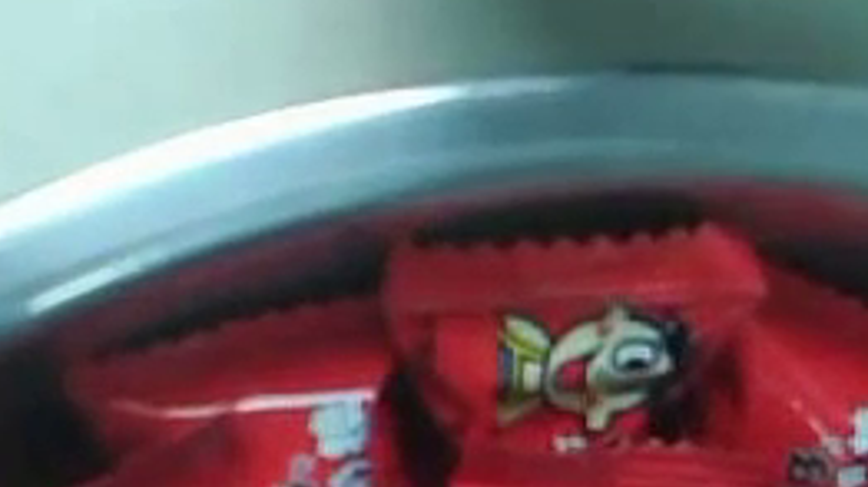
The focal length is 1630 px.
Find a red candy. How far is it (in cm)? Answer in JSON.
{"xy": [535, 342], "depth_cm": 12.8}
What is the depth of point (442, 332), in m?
0.127
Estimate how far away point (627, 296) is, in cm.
12.7
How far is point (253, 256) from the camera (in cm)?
11.3
